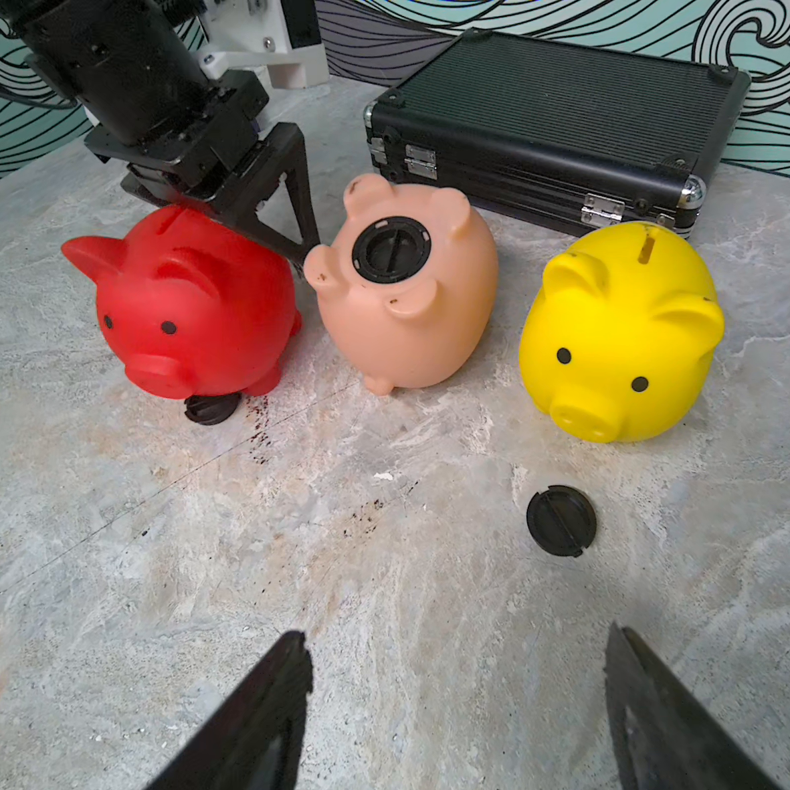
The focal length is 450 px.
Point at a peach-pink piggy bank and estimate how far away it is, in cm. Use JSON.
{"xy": [401, 279], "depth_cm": 23.8}
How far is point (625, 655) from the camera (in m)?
0.082
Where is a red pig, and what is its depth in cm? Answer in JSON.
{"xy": [196, 302], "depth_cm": 25.0}
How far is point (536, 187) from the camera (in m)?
0.369
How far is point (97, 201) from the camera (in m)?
0.461
